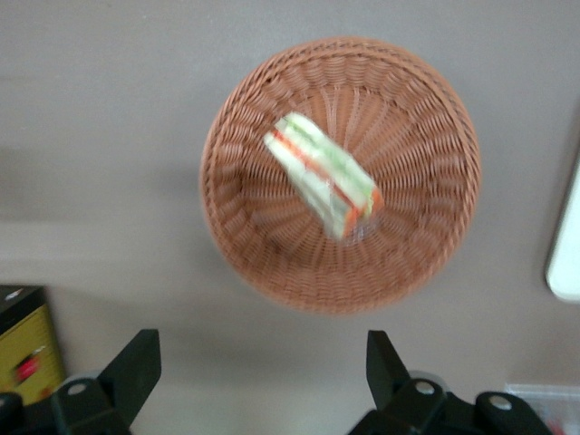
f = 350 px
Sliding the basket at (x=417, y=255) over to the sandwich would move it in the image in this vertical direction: up.
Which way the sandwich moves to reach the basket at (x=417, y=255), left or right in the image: right.
